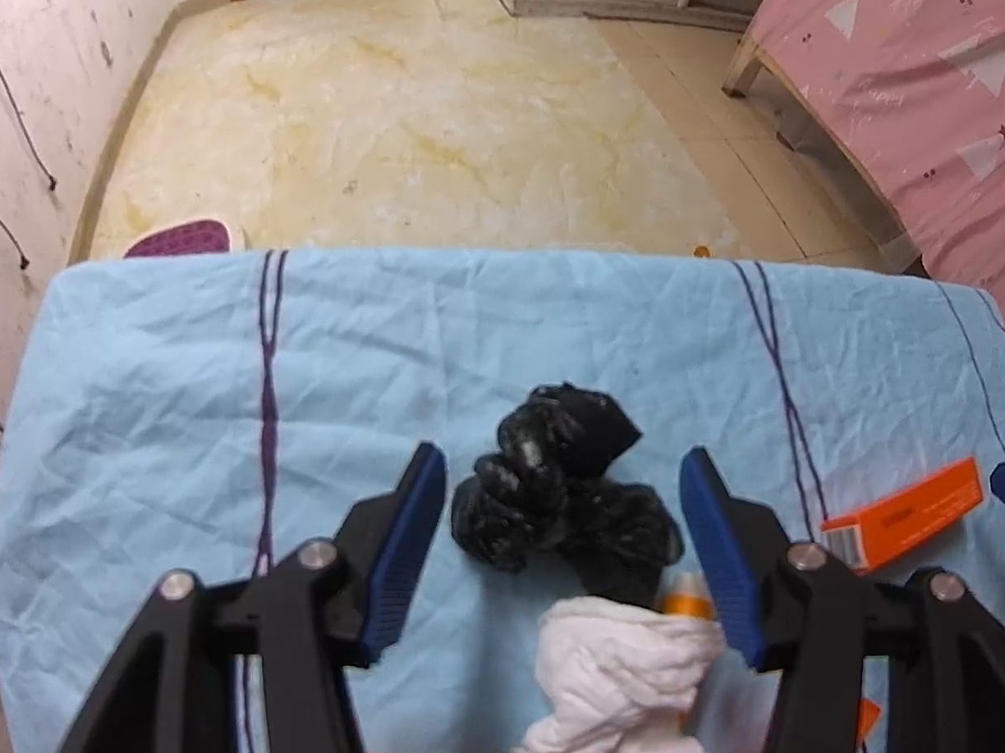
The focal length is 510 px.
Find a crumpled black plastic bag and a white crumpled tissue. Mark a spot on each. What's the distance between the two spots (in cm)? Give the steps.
Crumpled black plastic bag: at (559, 490), depth ≈ 12.8 cm
White crumpled tissue: at (621, 708), depth ≈ 10.5 cm
Offset in the image plane ≈ 5.8 cm
Depth offset = 12.8 − 10.5 = 2.3 cm
Total distance = √(offset in the image plane² + depth offset²) = √(5.8² + 2.3²) = 6.2 cm
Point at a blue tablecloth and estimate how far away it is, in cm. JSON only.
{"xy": [144, 396], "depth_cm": 13.9}
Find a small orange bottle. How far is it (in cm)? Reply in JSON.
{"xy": [688, 597], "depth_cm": 13.9}
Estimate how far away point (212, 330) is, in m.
0.158
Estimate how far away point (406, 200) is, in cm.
116.1
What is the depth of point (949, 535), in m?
0.181
